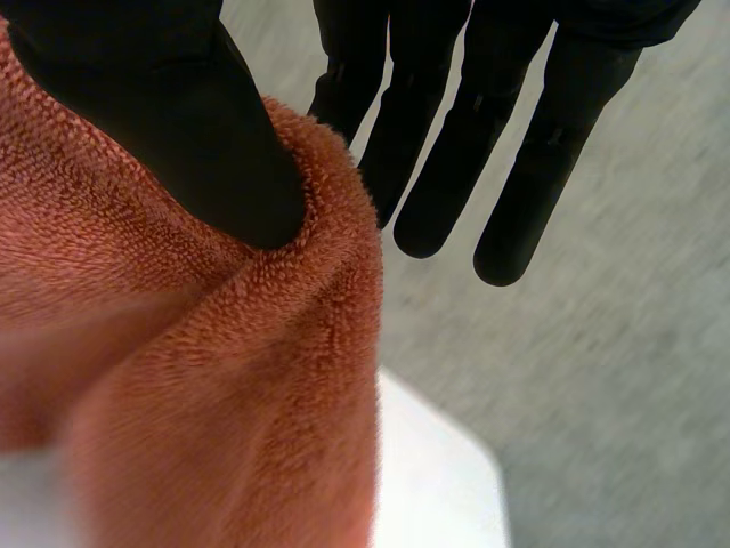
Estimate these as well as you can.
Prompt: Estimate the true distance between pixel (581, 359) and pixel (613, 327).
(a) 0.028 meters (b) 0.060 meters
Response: b

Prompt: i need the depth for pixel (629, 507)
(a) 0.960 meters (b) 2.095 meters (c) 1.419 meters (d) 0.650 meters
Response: d

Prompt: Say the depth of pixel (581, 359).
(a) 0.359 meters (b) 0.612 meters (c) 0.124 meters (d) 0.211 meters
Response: b

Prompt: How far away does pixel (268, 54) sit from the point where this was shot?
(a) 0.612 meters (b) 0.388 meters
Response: a

